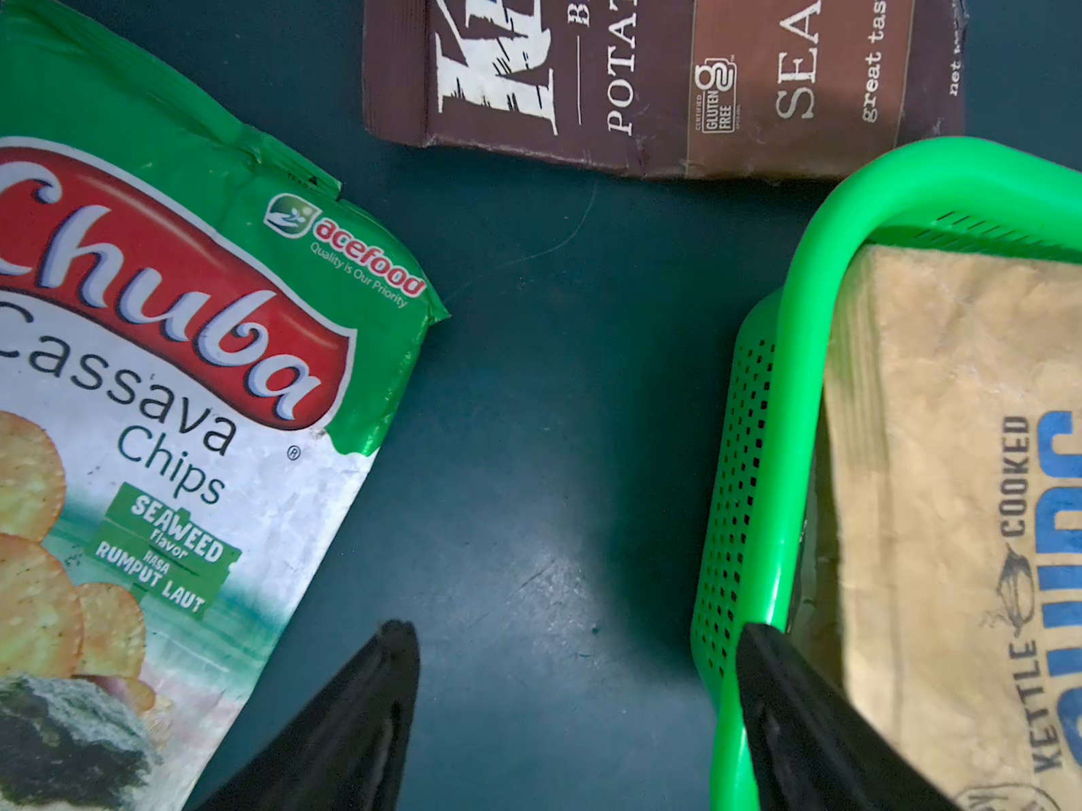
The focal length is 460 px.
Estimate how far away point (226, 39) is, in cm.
18.1
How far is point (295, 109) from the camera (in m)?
0.188
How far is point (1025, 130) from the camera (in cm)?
27.4
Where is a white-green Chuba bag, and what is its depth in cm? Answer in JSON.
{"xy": [113, 420], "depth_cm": 16.8}
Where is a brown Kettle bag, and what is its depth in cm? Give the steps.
Pixel: (675, 86)
Endpoints: (362, 89), (961, 89)
Size in pixels = 961 - 362 = 599 px
Actual size ~ 26.9 cm
Distance from the camera = focal length * actual size / size in pixels = 460 * 26.9 / 599 = 20.7 cm
